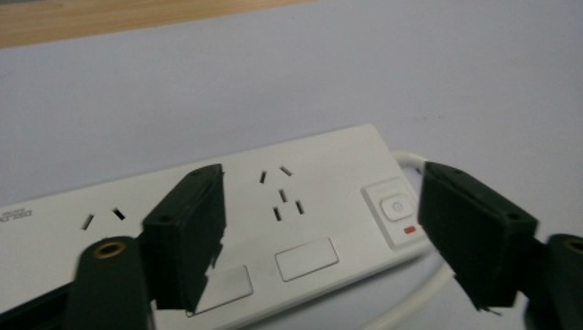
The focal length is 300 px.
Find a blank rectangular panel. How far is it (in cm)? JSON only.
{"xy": [307, 256], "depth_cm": 14.6}
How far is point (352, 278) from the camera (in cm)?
14.6
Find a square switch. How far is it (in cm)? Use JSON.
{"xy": [393, 206], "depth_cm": 16.6}
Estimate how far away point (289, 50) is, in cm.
26.8
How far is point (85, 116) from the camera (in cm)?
20.4
